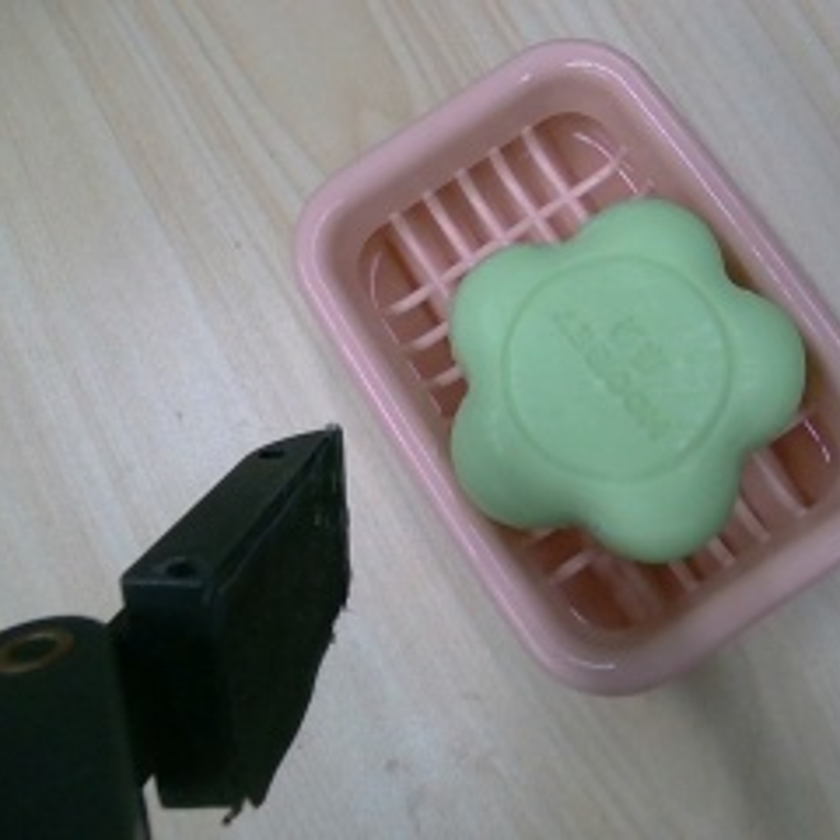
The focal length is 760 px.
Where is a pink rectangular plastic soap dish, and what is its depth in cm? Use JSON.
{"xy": [558, 141], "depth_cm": 17.1}
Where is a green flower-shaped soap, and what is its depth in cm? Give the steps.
Pixel: (631, 358)
Opposite edges: (451, 326), (789, 418)
Size in the image = sqrt((789 - 451)^2 + (418 - 326)^2) = 350 px
Physical size: about 6.1 cm
Depth = focal length * physical size / size in the image = 760 * 6.1 / 350 = 13.2 cm
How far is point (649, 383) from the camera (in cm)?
12.7
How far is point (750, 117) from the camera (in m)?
0.186
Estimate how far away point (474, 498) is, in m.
0.137
